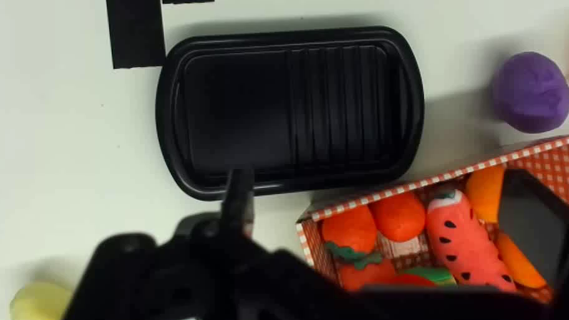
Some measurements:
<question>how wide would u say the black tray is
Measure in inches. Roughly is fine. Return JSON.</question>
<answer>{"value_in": 6}</answer>
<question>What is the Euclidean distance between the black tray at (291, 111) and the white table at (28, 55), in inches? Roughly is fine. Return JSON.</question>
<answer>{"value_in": 10}</answer>
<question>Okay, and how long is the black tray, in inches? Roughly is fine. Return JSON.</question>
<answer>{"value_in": 10}</answer>
